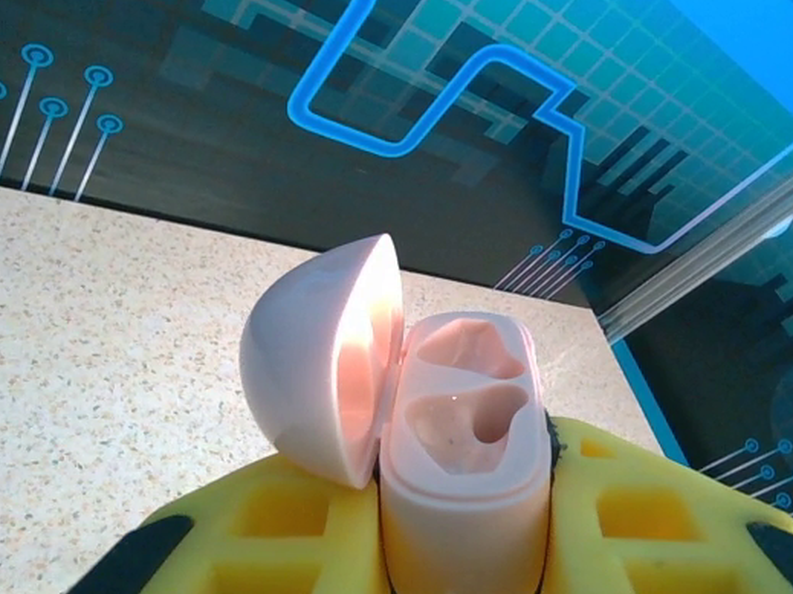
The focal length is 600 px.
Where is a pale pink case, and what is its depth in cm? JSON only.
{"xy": [446, 400], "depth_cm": 7.5}
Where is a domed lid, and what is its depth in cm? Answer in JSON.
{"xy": [324, 332], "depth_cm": 6.4}
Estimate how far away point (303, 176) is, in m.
0.554
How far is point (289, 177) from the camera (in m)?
0.551
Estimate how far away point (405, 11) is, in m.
0.457
